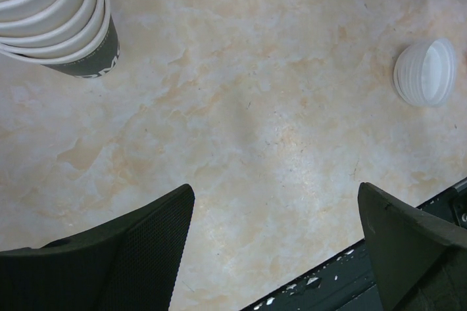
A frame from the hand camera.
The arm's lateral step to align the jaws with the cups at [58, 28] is 13 cm left.
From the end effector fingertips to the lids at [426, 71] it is 35 cm.
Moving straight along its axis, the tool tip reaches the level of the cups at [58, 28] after 8 cm.
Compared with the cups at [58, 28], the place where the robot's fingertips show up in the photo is lower.
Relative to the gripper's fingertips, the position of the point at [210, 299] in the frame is lower.
